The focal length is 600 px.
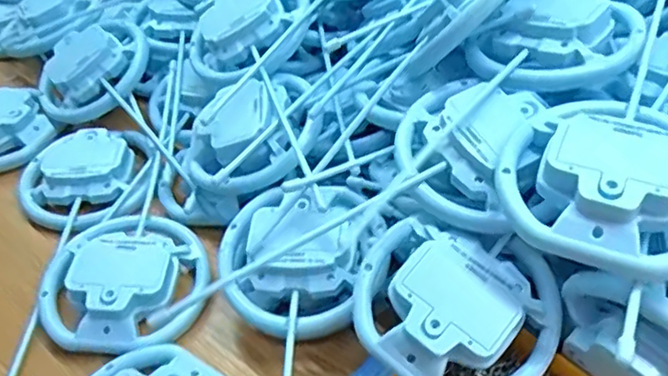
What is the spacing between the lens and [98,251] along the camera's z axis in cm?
39.2

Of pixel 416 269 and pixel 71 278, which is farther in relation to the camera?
pixel 71 278

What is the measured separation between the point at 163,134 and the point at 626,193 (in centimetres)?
34.9

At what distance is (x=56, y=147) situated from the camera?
48.2 cm

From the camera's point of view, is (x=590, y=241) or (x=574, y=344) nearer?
(x=590, y=241)

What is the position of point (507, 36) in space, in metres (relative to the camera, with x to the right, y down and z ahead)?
(0.107, -0.093, 0.368)

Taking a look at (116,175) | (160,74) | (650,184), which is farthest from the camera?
(160,74)

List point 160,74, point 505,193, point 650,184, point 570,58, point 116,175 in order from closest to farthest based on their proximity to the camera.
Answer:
point 650,184, point 505,193, point 570,58, point 116,175, point 160,74

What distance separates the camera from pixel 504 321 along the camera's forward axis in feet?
0.936

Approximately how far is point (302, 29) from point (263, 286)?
0.210m

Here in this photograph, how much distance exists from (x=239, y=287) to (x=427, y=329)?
122 millimetres

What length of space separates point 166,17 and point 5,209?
22.1 centimetres

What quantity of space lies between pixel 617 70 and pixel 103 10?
470 millimetres

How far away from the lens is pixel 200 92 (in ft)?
1.615

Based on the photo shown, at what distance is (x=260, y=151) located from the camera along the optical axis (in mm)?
404

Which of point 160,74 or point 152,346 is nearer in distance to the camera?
point 152,346

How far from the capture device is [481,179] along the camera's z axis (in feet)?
1.039

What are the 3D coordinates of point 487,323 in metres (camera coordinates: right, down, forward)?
(0.074, 0.065, 0.286)

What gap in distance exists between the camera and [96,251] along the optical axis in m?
0.392

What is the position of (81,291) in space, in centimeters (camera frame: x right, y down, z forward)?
(-15.4, 6.3, 37.1)

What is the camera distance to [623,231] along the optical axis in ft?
0.835

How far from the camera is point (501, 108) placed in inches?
13.02
